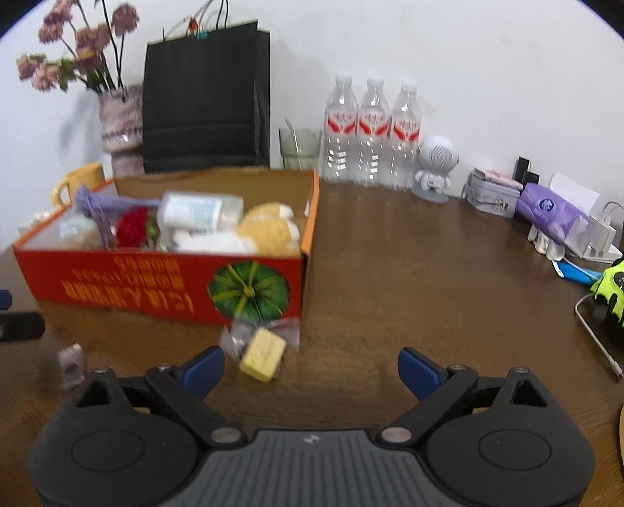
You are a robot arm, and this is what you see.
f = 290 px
Quick one: depth of the surface at (125, 124)? A rough figure will do.

Roughly 45 cm

Give me the direct distance from the surface at (150, 142) to the surface at (466, 243). A rough figure will do.

Roughly 61 cm

Need to know if the surface at (337, 314) is further from the camera than the surface at (339, 186).

No

Give the 3D distance separating the surface at (364, 196) and the surface at (87, 224). A rough figure will do.

Roughly 45 cm

I'm trying to tell which is farther from the camera, the surface at (87, 224) or the surface at (150, 142).

The surface at (150, 142)

